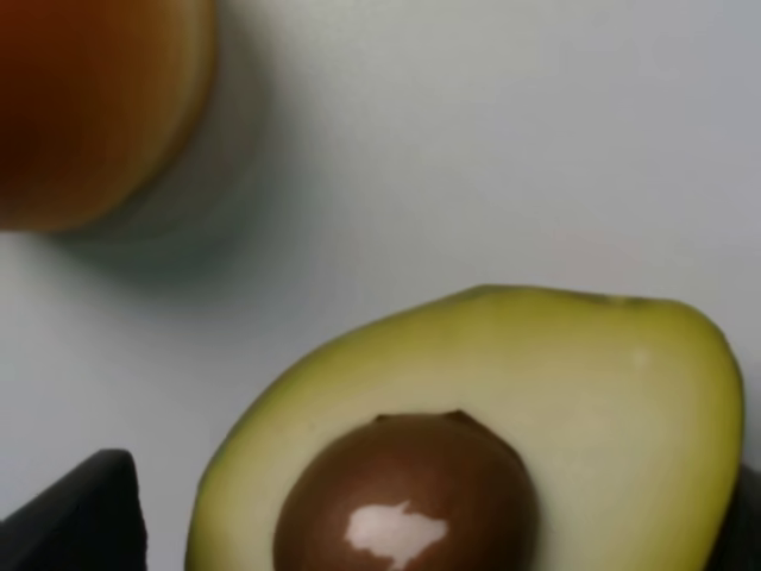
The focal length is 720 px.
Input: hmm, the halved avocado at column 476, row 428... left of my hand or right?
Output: Right, as far as I can tell.
